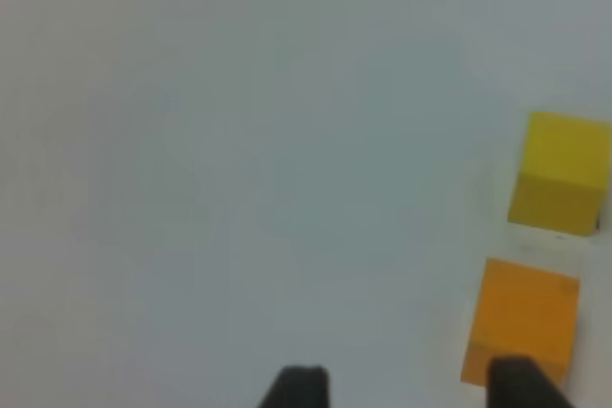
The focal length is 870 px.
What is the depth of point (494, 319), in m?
0.359
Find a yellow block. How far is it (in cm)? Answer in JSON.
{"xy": [564, 172], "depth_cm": 40.4}
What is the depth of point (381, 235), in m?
0.429
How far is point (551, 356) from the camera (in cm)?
35.0
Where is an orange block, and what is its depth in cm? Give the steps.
Location: (523, 321)
Edges: (474, 319), (574, 342)
Span in pixels = sqrt((574 - 474)^2 + (342 - 319)^2) = 103 px
True span ≈ 4.1 cm
Distance = focal length * true span / span in pixels = 870 * 4.1 / 103 = 34.6 cm
